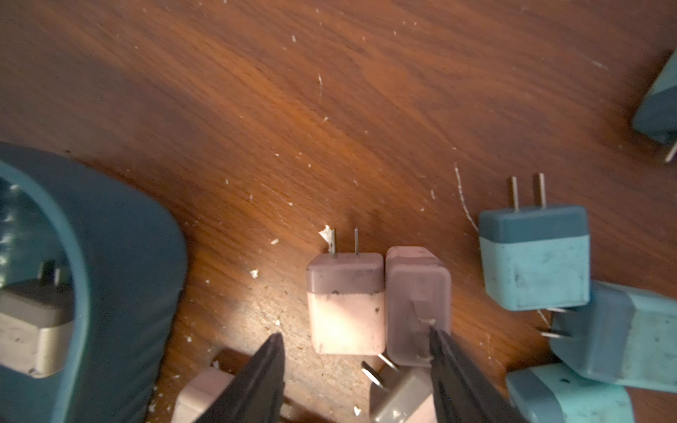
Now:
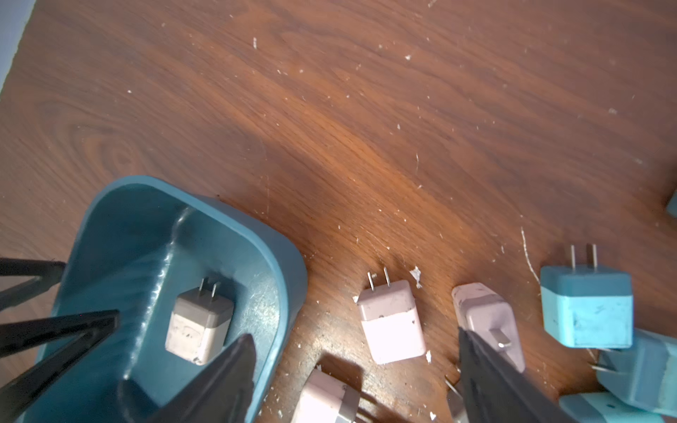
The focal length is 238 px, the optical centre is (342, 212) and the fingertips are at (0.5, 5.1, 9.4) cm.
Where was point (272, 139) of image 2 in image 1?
[130, 69]
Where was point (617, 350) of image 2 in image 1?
[571, 309]
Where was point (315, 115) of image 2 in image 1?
[184, 30]
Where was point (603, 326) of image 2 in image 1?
[553, 279]
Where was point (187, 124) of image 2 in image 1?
[16, 56]
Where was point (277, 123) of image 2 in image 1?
[135, 46]
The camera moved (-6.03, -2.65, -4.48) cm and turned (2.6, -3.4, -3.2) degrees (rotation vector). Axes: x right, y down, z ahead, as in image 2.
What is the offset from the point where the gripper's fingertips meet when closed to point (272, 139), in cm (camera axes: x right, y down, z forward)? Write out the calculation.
In image 1: (130, 69)
Lens distortion: small
With the camera's turn undone = (130, 69) rotated by (-2.6, 3.4, 3.2) degrees = (166, 79)
Disparity in x = 166 - 272 = -106 px
Pixels from centre = 166 - 342 = -176 px
Depth = (focal length * move right - pixels from centre * move ahead) / disparity = (238 * (-6.03) - (-176) * (-4.48)) / (-106) = (-1435.14 - 788.48) / (-106) = -2223.62 / (-106) = 21.0 cm
Right of the camera: about -6.2 cm
Down from the camera: about -6.0 cm
Offset = (right, down, depth) - fingertips = (-6.2, -6.0, 21.0) - (0.5, 5.1, 9.4) = (-6.7, -11.1, 11.6) cm
Would closing now pinch that exact spot? no
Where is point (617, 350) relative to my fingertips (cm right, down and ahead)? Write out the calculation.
In image 1: (571, 309)
Lens distortion: small
With the camera's turn undone = (571, 309) rotated by (-2.6, 3.4, 3.2) degrees = (599, 343)
Disparity in x = 599 - 617 = -18 px
Pixels from centre = 599 - 342 = 257 px
Depth = (focal length * move right - pixels from centre * move ahead) / disparity = (238 * (-6.03) - 257 * (-4.48)) / (-18) = (-1435.14 - (-1151.36)) / (-18) = -283.78 / (-18) = 15.8 cm
Right of the camera: about 18.4 cm
Down from the camera: about 8.6 cm
Offset = (right, down, depth) - fingertips = (18.4, 8.6, 15.8) - (0.5, 5.1, 9.4) = (17.9, 3.5, 6.4) cm
Would closing now pinch that exact spot? no
